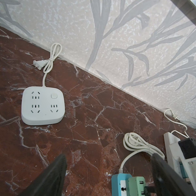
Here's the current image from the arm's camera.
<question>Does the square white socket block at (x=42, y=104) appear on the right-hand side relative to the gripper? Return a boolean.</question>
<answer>False</answer>
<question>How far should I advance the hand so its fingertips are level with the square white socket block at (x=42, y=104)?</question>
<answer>The forward offset of the square white socket block at (x=42, y=104) from the gripper's fingertips along the tool axis is 0.188 metres.</answer>
